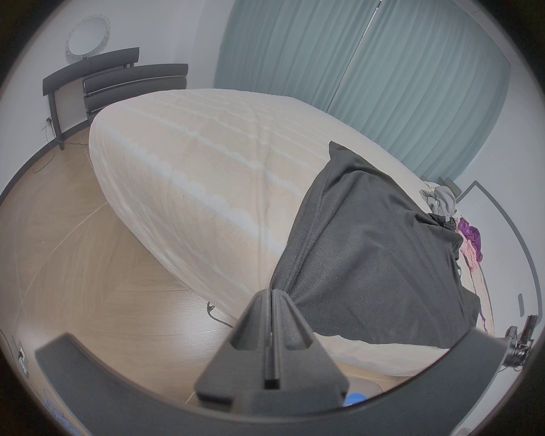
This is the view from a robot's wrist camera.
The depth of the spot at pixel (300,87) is 1.25 meters.
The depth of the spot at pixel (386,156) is 0.71 meters.
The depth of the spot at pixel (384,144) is 1.22 meters.
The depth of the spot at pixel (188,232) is 0.15 meters.
